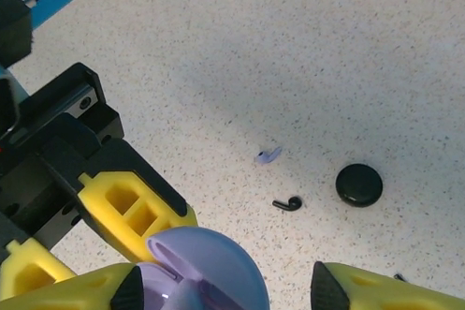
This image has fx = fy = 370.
**Question:** Turned a quarter turn clockwise, would the round black disc sit above the lilac earbud at <268, 154> in the picture?
**Answer:** no

**Question:** If someone pokes the right side of the round black disc from the camera's perspective, does it slide farther or closer with respect to the lilac earbud at <268, 154>?
**Answer:** closer

